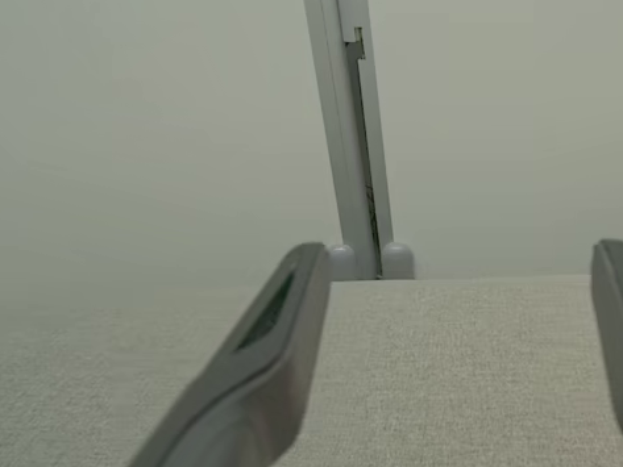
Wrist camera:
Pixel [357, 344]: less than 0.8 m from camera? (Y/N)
Y

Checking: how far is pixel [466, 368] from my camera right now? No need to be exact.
34 cm

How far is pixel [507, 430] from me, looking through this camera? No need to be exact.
29 cm

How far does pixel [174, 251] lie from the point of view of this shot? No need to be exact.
88 cm

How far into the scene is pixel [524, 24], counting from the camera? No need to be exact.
65 cm

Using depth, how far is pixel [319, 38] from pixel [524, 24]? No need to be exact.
22 cm

